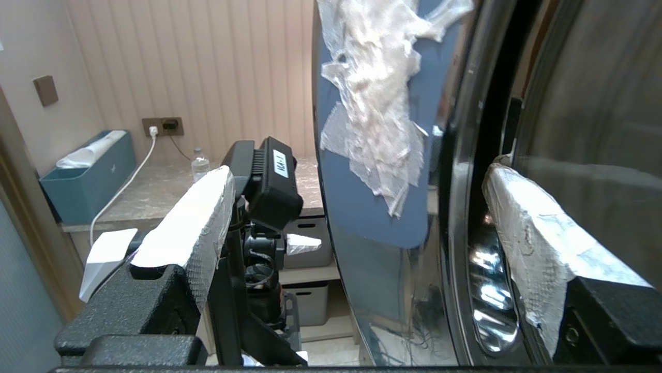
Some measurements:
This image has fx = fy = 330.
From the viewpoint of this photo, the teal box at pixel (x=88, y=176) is 1.21m away.
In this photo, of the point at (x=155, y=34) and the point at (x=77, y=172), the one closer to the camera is the point at (x=77, y=172).
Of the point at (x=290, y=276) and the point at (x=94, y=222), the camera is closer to the point at (x=94, y=222).
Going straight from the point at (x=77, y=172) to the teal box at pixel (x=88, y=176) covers 0.08m.
